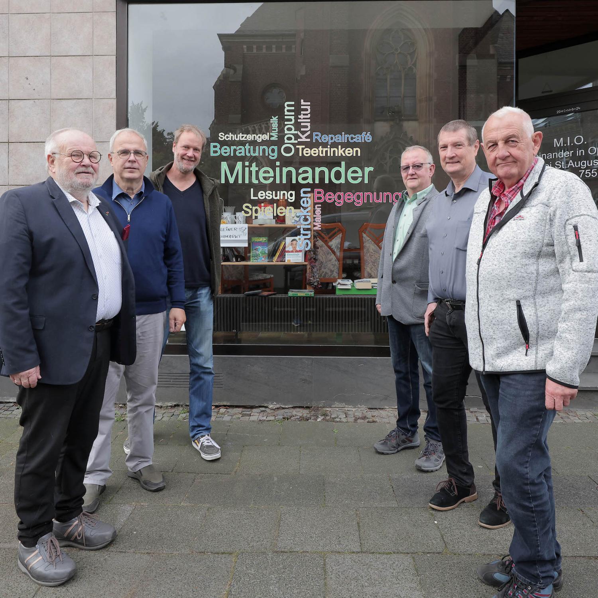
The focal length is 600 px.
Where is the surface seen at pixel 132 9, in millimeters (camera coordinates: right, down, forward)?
(-1649, -2858, 5965)

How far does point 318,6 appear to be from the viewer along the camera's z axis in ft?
19.7

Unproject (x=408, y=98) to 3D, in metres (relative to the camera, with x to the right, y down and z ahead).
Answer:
(1.10, -2.01, 6.07)

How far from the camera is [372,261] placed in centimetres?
620

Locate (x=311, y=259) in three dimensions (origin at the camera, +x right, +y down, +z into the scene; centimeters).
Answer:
(13, -41, 623)

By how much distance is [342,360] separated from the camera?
18.9 feet

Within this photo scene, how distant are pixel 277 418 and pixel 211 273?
1.62 meters

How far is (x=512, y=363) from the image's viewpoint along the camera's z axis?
249 cm

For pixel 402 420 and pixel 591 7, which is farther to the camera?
pixel 591 7

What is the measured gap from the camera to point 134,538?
3.19 metres

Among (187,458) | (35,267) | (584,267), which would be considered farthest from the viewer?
(187,458)

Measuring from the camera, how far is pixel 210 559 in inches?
117

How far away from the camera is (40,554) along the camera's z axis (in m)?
2.82

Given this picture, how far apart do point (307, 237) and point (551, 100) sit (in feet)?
12.7

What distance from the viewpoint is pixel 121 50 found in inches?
231

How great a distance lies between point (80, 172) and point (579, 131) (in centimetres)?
669

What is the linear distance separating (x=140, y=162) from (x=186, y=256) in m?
0.88

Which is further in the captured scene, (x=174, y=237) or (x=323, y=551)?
(x=174, y=237)

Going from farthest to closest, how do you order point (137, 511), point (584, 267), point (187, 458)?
point (187, 458) → point (137, 511) → point (584, 267)

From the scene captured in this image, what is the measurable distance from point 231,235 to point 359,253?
1.33 metres

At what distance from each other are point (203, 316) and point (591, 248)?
2.90 m

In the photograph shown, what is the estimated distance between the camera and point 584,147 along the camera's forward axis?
7.63m

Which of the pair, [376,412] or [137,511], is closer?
[137,511]
